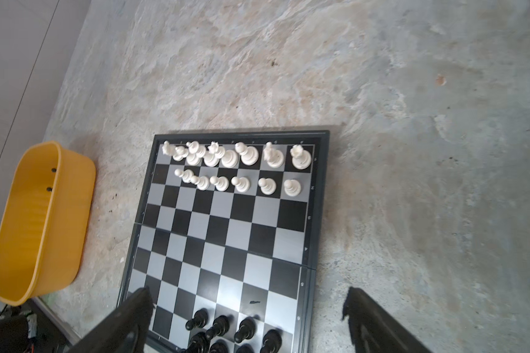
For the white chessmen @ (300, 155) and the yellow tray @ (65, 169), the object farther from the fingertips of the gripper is the yellow tray.
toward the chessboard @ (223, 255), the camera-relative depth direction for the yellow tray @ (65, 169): closer
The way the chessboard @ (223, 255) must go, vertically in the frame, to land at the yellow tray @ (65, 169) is up.
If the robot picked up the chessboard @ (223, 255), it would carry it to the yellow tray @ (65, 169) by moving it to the left in the frame.
